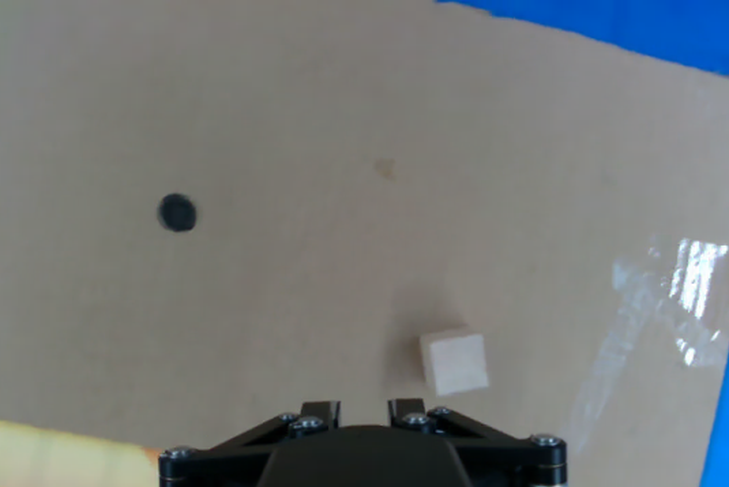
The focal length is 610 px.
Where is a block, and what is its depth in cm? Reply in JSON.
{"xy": [453, 348], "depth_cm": 36.0}
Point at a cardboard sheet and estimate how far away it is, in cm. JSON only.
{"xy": [425, 154], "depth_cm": 36.9}
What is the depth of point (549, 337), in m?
0.378
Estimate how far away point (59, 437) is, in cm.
35.2
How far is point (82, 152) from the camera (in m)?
0.350
